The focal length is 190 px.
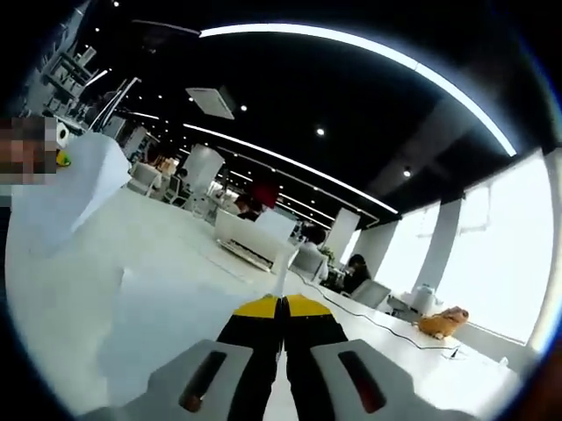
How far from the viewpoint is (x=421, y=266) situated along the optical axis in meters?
2.267

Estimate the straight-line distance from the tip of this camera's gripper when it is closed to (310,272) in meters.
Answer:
2.105

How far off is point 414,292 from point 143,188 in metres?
4.261

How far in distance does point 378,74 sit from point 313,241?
7.185ft

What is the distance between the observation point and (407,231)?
10.936 ft

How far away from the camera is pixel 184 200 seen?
3.471 m

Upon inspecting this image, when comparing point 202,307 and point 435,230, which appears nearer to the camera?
point 202,307

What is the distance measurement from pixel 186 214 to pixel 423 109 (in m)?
2.693

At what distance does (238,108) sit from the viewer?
127.41 inches

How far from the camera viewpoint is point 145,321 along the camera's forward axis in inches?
6.05

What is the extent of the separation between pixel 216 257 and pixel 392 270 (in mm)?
3711

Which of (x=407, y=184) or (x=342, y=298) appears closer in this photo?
(x=342, y=298)

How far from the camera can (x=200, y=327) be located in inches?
8.45

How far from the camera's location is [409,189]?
3096 mm

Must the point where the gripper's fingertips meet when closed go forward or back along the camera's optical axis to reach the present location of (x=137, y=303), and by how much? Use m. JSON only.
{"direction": "forward", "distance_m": 0.046}

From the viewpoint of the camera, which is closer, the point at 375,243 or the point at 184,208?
the point at 184,208

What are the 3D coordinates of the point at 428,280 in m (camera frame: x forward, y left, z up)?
(1.909, -2.111, -0.965)

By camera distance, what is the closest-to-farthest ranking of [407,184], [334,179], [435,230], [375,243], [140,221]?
[140,221], [435,230], [407,184], [334,179], [375,243]

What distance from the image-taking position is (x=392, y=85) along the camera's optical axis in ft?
4.866

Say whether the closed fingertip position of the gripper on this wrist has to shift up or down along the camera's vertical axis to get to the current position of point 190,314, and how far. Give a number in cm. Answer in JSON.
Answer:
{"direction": "down", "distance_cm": 10.3}

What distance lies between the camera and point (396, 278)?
2.847 meters

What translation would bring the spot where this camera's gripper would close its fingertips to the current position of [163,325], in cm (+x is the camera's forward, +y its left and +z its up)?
(4.2, 16.3, -9.0)

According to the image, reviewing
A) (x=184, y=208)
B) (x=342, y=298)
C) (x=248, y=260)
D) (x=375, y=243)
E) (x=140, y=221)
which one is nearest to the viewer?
(x=140, y=221)

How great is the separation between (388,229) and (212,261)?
16.571ft

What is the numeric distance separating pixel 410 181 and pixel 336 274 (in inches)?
90.82

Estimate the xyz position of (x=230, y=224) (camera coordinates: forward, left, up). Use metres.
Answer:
(0.853, 0.240, -0.055)

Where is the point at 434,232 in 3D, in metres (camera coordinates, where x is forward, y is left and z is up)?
(2.292, -2.544, -0.326)
